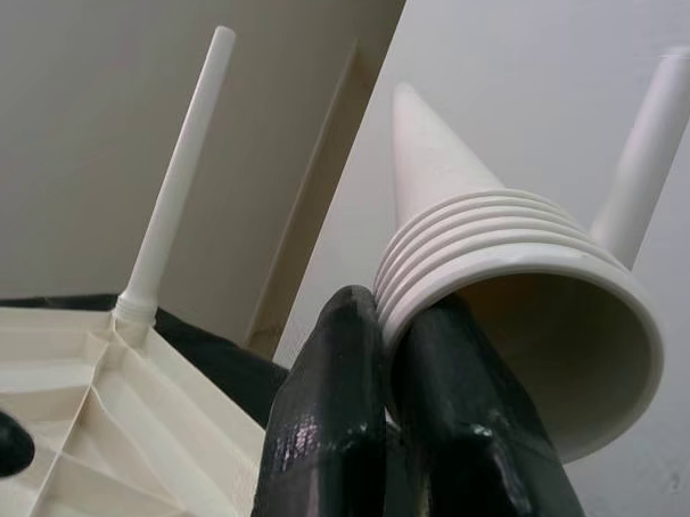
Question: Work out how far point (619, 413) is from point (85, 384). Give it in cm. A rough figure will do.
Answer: Around 41 cm, point to point.

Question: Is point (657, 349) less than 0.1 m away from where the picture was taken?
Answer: Yes.

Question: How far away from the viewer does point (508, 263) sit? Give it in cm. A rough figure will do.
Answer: About 7 cm from the camera.

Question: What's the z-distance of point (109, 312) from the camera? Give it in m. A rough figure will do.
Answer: 0.51 m or so.

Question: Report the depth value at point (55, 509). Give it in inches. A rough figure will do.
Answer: 10 in from the camera.

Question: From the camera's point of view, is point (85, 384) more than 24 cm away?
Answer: Yes.

